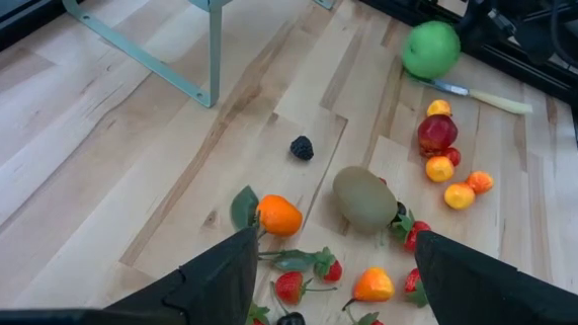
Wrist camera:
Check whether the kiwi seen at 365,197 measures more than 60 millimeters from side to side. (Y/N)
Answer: Y
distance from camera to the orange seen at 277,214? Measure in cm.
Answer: 28.6 centimeters
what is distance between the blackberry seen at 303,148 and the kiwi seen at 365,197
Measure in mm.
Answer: 89 millimeters
